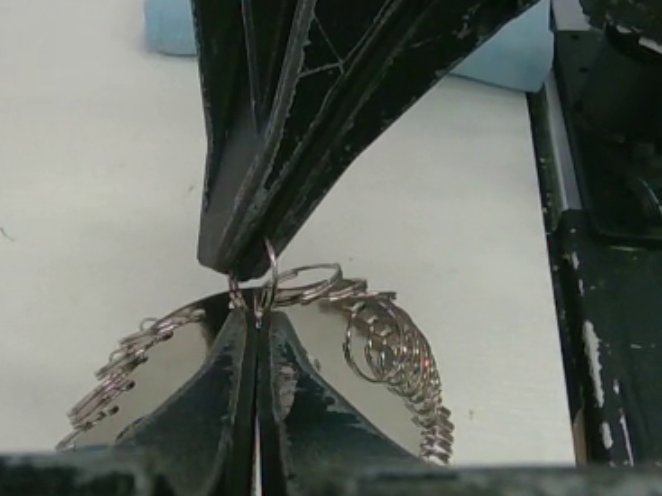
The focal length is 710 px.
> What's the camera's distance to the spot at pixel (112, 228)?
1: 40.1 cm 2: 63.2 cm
1
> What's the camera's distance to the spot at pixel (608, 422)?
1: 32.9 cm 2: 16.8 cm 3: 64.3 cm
1
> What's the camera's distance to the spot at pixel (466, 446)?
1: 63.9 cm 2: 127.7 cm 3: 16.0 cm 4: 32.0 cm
4
